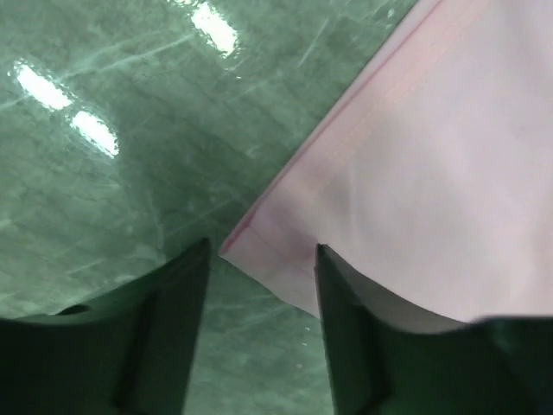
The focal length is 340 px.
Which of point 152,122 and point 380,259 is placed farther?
point 380,259

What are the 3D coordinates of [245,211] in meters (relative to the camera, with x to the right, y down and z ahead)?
(-0.013, 0.001, 0.151)

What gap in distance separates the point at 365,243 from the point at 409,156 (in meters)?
0.048

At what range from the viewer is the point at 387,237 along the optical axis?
177mm

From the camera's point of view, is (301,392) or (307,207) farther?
(301,392)

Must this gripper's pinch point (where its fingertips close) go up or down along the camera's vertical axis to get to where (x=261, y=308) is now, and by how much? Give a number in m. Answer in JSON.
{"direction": "down", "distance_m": 0.033}

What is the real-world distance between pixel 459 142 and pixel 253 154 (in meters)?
0.104

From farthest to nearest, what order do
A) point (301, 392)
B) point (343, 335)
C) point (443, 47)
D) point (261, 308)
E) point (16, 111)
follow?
point (301, 392) → point (261, 308) → point (443, 47) → point (16, 111) → point (343, 335)

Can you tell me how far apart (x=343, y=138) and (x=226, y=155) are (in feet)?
0.172

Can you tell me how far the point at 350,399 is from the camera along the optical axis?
0.275 feet

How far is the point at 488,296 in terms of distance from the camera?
214mm

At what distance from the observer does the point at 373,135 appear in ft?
0.504

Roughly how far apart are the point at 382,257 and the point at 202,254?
97 mm

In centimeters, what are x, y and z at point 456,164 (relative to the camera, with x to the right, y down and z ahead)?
(9.2, -2.3, 17.1)

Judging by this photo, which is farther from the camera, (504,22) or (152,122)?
(504,22)

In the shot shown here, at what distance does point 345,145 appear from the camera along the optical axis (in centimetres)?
15.2

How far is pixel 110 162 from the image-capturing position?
0.426 ft

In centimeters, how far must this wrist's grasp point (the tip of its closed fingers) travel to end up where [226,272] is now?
2.3

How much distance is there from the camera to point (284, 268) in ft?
0.549

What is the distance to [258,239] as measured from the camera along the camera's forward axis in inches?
6.22

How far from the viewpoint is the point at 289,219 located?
15.8 centimetres

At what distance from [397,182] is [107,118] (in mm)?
131

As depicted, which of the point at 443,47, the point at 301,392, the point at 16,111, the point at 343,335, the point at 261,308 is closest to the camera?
the point at 343,335

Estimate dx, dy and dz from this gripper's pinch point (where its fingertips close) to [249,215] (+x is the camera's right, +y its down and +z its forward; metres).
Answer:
(-0.006, -0.015, 0.003)

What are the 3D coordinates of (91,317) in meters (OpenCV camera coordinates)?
(-0.036, 0.021, 0.066)

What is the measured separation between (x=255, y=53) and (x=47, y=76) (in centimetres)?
7.4

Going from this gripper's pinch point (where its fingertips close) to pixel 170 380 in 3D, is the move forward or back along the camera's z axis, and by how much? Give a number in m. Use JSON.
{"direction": "back", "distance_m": 0.050}
